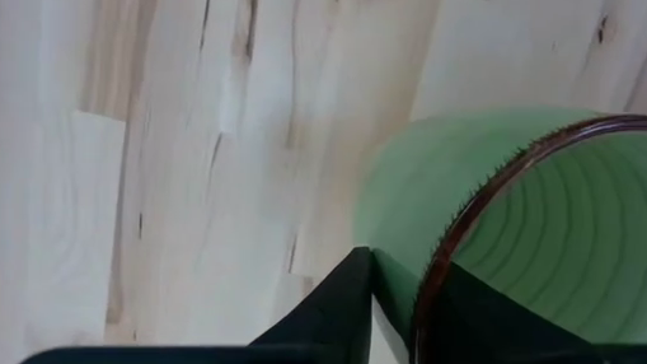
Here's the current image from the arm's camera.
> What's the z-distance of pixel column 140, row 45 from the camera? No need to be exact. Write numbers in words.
Twenty centimetres.
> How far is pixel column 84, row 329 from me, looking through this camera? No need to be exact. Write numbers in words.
Twenty-three centimetres.
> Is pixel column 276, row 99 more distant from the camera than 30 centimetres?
No.
